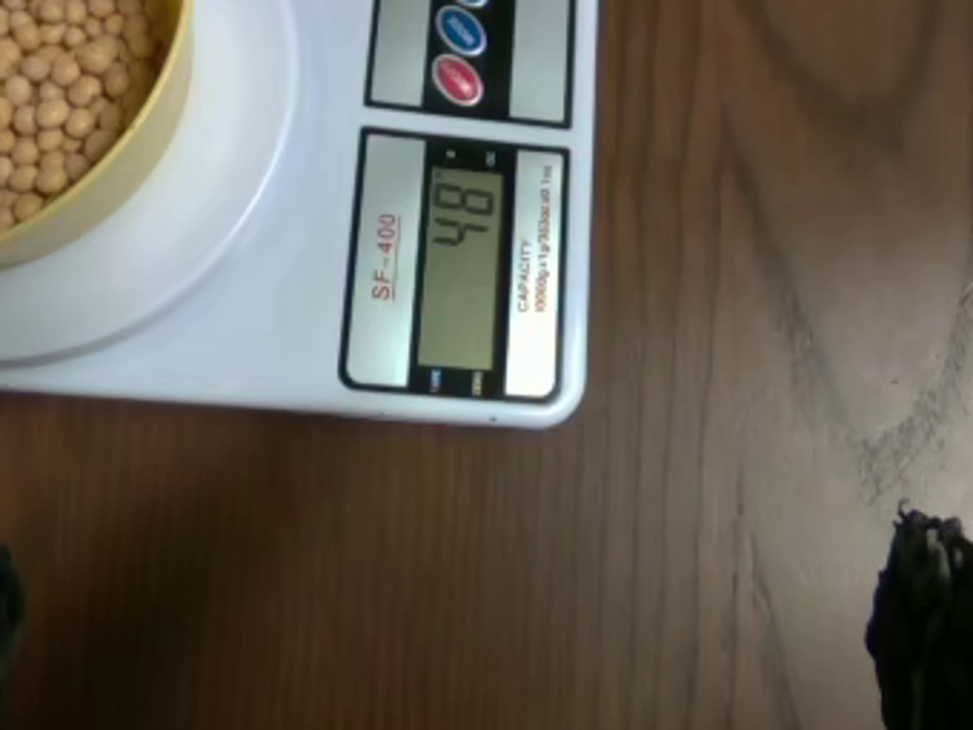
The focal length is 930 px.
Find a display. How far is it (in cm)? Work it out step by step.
Position in the image: (462, 193)
Opposite edges: (455, 369), (467, 171)
Span in the image = √((467 - 455)² + (369 - 171)²) = 198 px
Real span ≈ 5.2 cm
Distance = focal length × real span / span in the image = 930 × 5.2 / 198 = 24.4 cm
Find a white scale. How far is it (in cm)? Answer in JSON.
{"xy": [336, 267], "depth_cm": 23.5}
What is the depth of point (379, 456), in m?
0.247
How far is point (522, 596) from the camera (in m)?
0.238
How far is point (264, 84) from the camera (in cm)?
23.5
